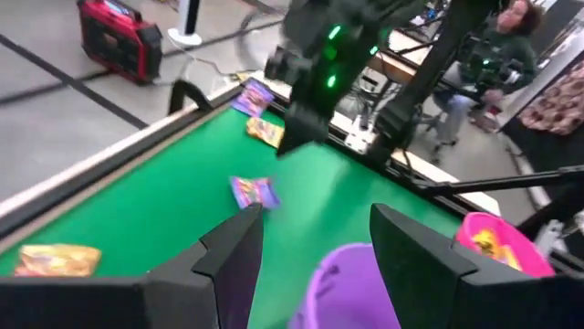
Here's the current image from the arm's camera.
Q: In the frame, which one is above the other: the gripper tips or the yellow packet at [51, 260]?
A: the gripper tips
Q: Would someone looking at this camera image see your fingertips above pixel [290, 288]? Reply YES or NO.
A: YES
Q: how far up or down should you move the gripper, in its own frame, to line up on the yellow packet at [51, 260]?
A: 14.9 cm down
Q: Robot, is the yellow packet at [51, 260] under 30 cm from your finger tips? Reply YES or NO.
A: NO
